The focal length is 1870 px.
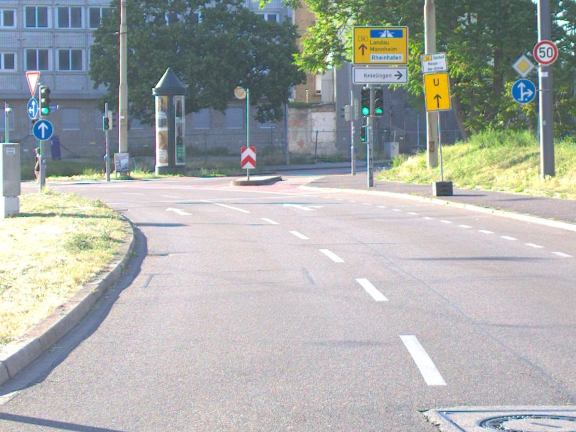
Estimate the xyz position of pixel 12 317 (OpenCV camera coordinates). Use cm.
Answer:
(-228, 83, 1552)

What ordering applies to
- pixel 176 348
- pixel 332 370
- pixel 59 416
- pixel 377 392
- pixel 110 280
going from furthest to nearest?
1. pixel 110 280
2. pixel 176 348
3. pixel 332 370
4. pixel 377 392
5. pixel 59 416

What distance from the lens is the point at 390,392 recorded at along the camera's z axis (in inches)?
453

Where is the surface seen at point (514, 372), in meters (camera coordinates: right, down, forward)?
(1.49, 1.03, 12.34)

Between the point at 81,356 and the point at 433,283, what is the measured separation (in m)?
6.79

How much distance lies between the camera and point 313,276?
21.8m

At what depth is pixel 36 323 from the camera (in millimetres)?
15037

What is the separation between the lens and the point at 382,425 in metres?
10.2

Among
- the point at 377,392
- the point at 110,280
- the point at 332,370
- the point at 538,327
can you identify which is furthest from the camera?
the point at 110,280

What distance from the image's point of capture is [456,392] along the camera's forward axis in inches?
452

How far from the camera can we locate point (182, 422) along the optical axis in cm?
1036

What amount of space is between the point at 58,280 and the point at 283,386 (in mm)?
8472

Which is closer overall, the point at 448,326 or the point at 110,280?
the point at 448,326

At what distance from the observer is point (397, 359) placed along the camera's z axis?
1328 centimetres

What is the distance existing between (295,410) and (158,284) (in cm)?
1016

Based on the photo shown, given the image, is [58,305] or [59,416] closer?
[59,416]

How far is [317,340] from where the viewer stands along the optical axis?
1458 cm

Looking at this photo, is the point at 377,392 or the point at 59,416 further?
the point at 377,392

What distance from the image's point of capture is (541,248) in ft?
87.1

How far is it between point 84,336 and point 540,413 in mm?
5374

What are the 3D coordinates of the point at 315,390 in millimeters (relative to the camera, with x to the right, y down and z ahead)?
(176, 1080, 11714)

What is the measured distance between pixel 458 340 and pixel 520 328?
117 centimetres

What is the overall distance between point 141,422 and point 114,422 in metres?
0.15
